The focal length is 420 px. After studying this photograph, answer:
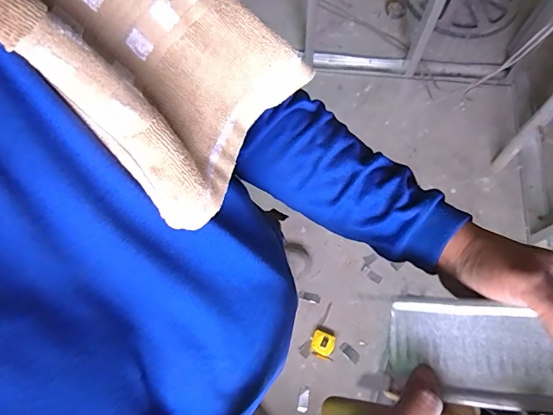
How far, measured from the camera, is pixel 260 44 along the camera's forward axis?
0.805 ft

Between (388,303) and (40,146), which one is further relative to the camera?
(388,303)

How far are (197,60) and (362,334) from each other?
1.212 meters

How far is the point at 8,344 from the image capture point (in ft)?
0.596

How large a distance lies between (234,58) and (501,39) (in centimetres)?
176.6

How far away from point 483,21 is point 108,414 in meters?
1.912

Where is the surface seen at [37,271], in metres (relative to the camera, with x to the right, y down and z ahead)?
(-0.113, 0.030, 0.198)

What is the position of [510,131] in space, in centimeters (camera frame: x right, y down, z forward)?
(88.0, -28.7, 157.2)

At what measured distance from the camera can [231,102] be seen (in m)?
0.259

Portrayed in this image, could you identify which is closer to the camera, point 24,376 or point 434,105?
point 24,376

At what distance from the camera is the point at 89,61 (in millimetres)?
176

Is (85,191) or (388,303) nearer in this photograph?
(85,191)

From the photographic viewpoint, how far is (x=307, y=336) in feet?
4.325

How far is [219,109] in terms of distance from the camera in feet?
0.843

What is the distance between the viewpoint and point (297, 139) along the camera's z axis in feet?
1.248

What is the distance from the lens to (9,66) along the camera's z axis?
0.173 metres

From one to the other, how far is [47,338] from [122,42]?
0.148m

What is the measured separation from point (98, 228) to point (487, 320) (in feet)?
0.905

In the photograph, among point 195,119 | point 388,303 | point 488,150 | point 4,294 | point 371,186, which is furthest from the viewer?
point 488,150

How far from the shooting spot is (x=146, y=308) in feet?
0.848

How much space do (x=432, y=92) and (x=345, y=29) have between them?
1.464 ft

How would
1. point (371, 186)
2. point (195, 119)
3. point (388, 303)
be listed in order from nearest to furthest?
point (195, 119), point (371, 186), point (388, 303)

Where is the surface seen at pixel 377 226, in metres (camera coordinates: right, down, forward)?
(0.089, 0.017, 0.370)
